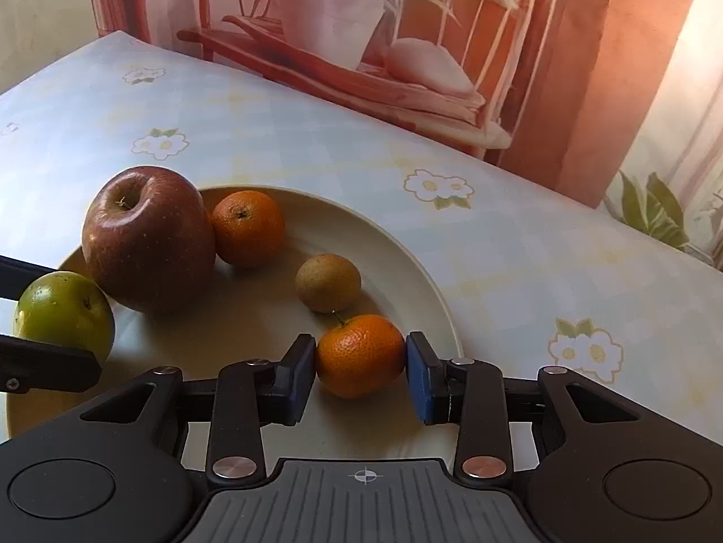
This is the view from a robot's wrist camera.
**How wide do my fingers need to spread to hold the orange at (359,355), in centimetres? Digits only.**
3.1

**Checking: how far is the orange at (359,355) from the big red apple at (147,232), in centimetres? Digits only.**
9.3

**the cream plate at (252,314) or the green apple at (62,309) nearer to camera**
green apple

